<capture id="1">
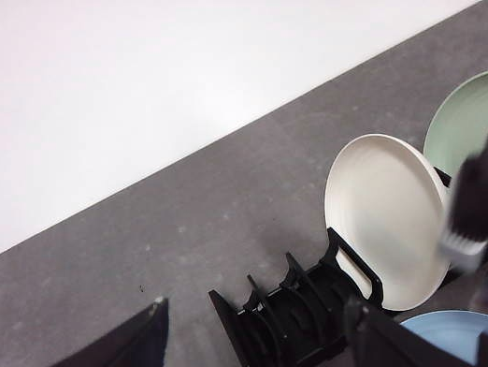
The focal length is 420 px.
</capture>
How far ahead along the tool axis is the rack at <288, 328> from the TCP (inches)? 13.3 inches.
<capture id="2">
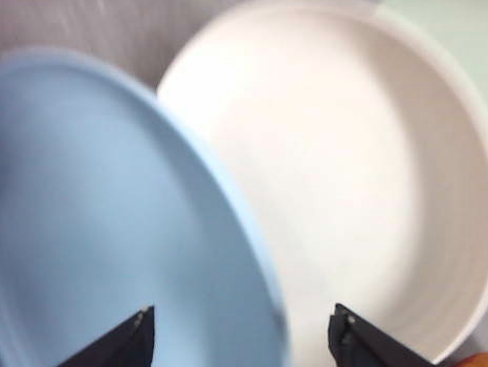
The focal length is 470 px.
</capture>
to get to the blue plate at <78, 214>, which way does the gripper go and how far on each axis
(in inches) Left by 2.9 inches, up by 0.1 inches, forward by 3.3 inches.
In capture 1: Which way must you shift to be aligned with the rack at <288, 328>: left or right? Right.
